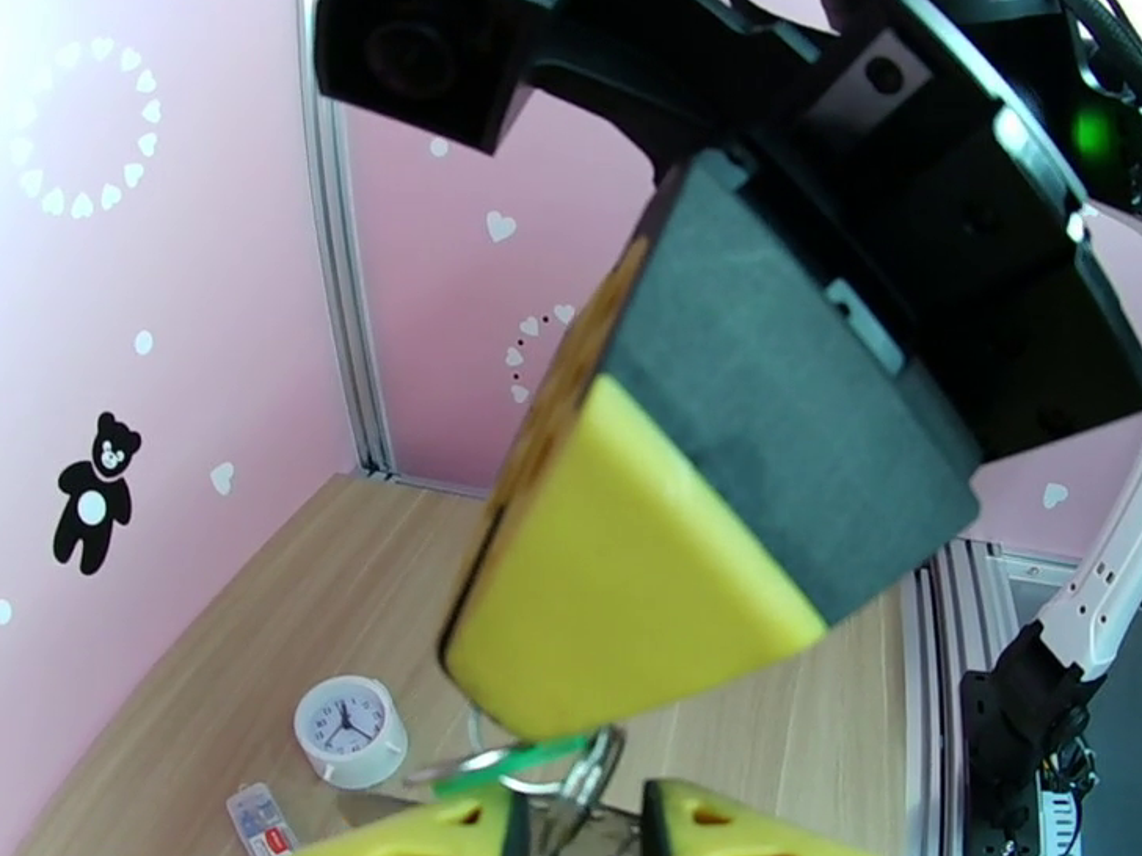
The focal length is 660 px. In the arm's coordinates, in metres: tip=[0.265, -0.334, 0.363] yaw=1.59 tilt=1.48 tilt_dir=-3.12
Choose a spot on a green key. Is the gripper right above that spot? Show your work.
Green key: at (512, 762)
Spot straight below the gripper: (599, 801)
Error right in the picture ≈ -0.010 m
Error up in the picture ≈ -0.005 m (as if seen from straight overhead; perspective puts the point's pixel above the landing spot)
Picture right, in the arm's axes = (cos(yaw), sin(yaw)) = (cos(1.59), sin(1.59)) = (-0.019, 1.000)
Picture up, in the arm's axes = (-sin(yaw), cos(yaw)) = (-1.000, -0.019)
Move = error right · picture right + error up · picture up = -0.010 · (-0.019, 1.000) + (-0.005) · (-1.000, -0.019) = (0.005, -0.010) m
Target = tip + move = (0.265, -0.334) + (0.005, -0.010) = (0.270, -0.344) m
Length of the move = √(0.005² + (-0.010)²) = 0.011 m
Lined up (within 0.02 m)? 0.011 < 0.02, so yes
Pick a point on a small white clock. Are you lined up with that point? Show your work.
Small white clock: at (349, 729)
Spot straight below the gripper: (599, 801)
Error right in the picture ≈ -0.200 m
Error up in the picture ≈ 0.238 m
Picture right, in the arm's axes = (cos(yaw), sin(yaw)) = (cos(1.59), sin(1.59)) = (-0.019, 1.000)
Picture up, in the arm's axes = (-sin(yaw), cos(yaw)) = (-1.000, -0.019)
Move = error right · picture right + error up · picture up = -0.200 · (-0.019, 1.000) + 0.238 · (-1.000, -0.019) = (-0.234, -0.205) m
Target = tip + move = (0.265, -0.334) + (-0.234, -0.205) = (0.031, -0.539) m
Length of the move = √((-0.234)² + (-0.205)²) = 0.311 m
Lined up (within 0.02 m)? 0.311 ≥ 0.02, so no
